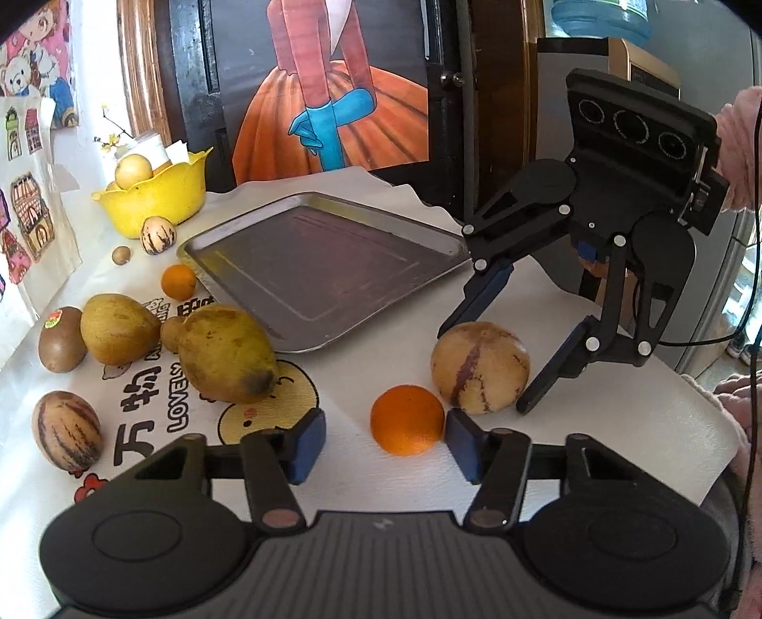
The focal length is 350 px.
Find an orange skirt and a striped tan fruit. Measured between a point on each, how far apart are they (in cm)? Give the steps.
Orange skirt: at (393, 136), depth ≈ 94.5 cm
Striped tan fruit: at (480, 364), depth ≈ 15.3 cm
Difference in the image plane ≈ 59.4 cm
Depth difference = 94.5 - 15.3 = 79.2 cm
Distance = √(difference in the image plane² + depth difference²) = √(59.4² + 79.2²) = 99.0 cm
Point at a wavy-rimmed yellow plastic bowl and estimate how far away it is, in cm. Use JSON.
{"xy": [175, 194], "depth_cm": 43.0}
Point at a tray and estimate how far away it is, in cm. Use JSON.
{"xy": [313, 265], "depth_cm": 32.2}
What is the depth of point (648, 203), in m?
0.156
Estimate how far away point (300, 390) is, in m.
0.197
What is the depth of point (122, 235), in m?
0.445
